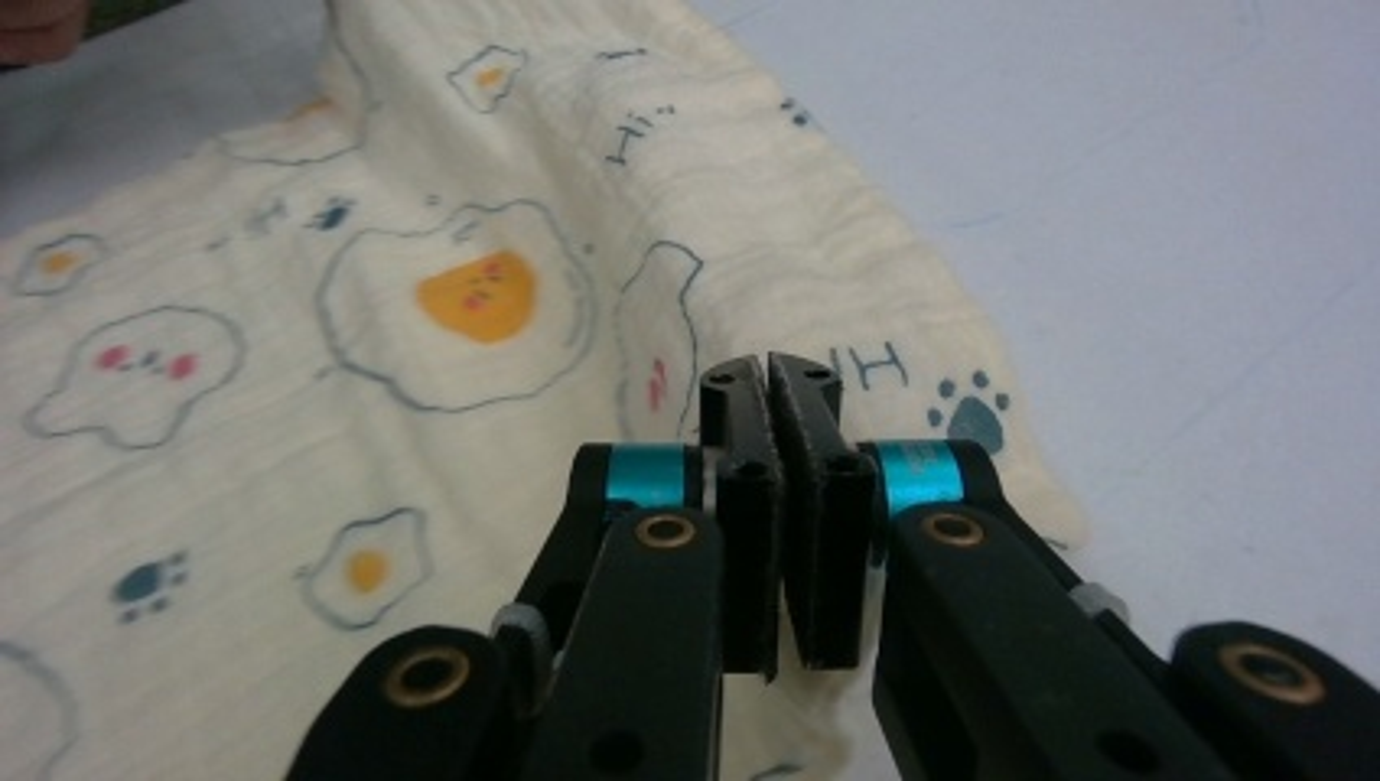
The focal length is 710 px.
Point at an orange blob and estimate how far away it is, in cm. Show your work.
Pixel: (476, 297)
Edges: (435, 320), (536, 282)
Size in pixels = sqrt((536 - 435)**2 + (320 - 282)**2) = 108 px
True size ~ 3.0 cm
Depth = focal length * true size / size in pixels = 710 * 3.0 / 108 = 19.7 cm
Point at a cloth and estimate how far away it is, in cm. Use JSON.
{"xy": [424, 291], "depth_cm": 20.8}
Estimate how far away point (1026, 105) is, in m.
0.226
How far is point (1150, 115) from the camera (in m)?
0.217
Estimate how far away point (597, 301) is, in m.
0.195
